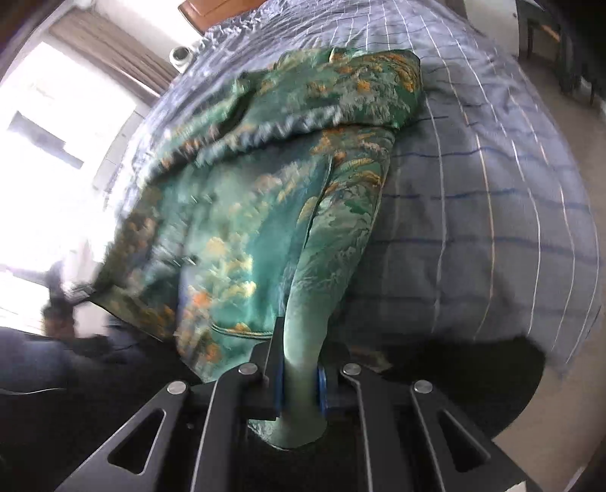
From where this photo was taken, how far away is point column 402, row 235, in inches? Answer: 7.4 inches
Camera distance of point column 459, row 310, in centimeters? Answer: 14.2 centimeters
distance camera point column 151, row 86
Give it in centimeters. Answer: 162.4 centimeters
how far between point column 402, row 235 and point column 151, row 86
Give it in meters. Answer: 2.898 meters
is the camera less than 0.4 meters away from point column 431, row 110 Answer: Yep
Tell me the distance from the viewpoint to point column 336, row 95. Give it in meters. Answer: 0.210 meters
